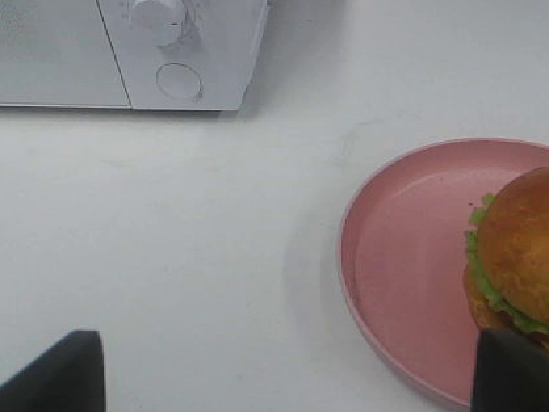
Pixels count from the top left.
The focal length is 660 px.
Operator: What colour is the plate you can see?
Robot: Pink
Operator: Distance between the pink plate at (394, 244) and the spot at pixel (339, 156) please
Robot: 102mm.
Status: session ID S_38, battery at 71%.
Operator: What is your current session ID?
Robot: My current session ID is S_38.
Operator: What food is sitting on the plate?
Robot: A burger in a bun is on the plate.
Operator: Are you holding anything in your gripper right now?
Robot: No, my gripper is open with nothing between its fingers.
